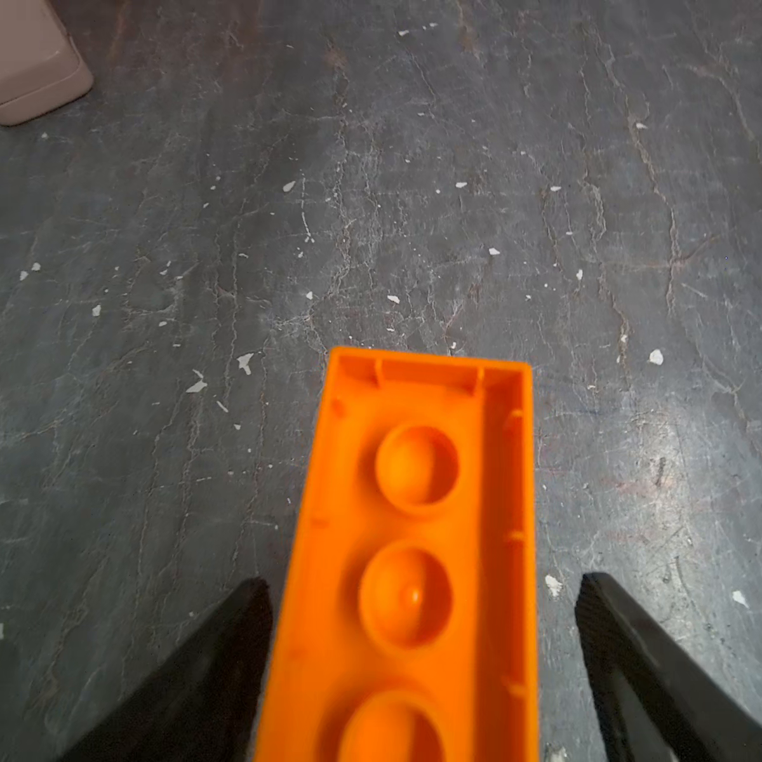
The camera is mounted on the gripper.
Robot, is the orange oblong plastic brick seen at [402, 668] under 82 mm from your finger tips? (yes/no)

Yes

